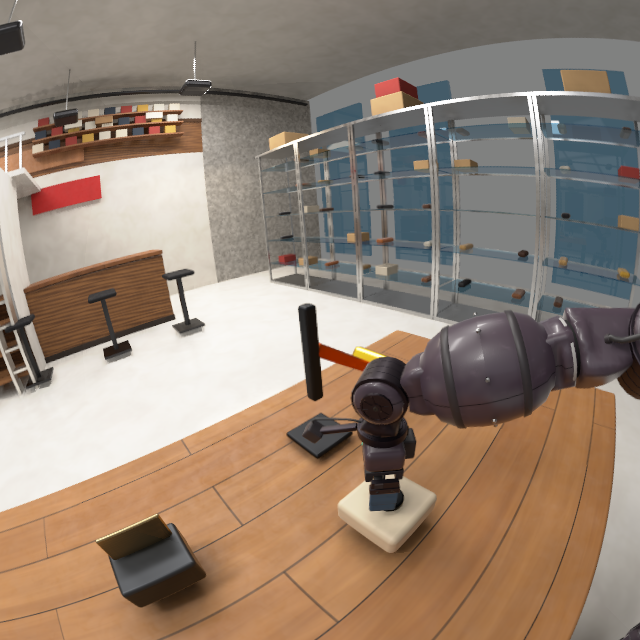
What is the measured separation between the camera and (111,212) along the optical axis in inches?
176.31

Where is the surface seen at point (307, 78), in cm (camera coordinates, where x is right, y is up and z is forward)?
(-27.7, 534.8, 521.9)

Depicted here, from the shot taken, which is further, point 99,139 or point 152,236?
point 152,236

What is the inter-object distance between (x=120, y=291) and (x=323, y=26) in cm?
508.3

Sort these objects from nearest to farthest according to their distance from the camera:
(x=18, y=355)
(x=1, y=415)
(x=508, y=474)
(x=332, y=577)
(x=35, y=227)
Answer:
(x=332, y=577) → (x=508, y=474) → (x=1, y=415) → (x=18, y=355) → (x=35, y=227)

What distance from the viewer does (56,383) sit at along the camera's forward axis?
2440 mm

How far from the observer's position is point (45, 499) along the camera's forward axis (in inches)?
17.13

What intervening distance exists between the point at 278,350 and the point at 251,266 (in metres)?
4.335

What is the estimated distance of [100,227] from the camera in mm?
4404

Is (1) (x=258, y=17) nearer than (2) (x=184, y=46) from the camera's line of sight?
Yes

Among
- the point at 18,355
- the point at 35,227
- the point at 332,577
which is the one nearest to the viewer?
the point at 332,577

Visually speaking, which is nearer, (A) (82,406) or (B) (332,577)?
(B) (332,577)

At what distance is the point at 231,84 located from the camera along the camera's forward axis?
5019mm

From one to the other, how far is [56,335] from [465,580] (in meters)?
4.648

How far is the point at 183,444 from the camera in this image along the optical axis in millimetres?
692

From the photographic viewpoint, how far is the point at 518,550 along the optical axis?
33.8 centimetres

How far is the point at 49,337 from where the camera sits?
292.7 centimetres

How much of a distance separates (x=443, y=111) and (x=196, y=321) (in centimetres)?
401.3

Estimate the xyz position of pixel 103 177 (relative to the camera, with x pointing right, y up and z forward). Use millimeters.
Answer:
(-4014, 2642, 4174)

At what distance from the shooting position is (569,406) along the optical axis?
2.142 feet

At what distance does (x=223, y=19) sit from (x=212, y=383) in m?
4.864

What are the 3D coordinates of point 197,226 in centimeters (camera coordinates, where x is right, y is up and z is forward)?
(-255.3, 194.9, 575.9)

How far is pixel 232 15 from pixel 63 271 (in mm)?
5066
